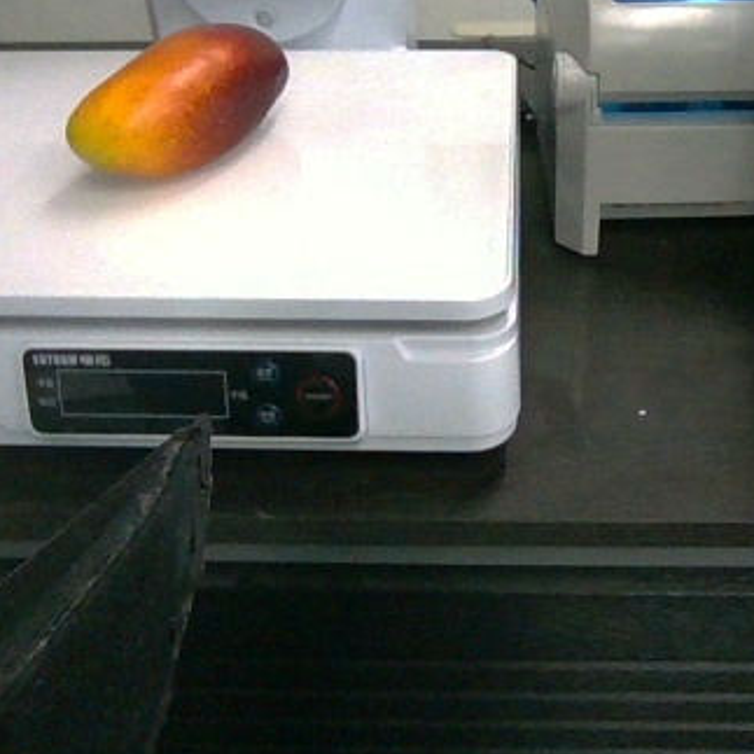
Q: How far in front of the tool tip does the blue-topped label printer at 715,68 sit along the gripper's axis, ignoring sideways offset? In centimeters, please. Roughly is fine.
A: 40 centimeters
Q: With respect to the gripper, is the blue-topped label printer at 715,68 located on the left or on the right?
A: Right
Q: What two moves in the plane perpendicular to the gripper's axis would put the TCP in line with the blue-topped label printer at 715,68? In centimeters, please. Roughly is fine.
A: 10 centimeters to the right / 10 centimeters down
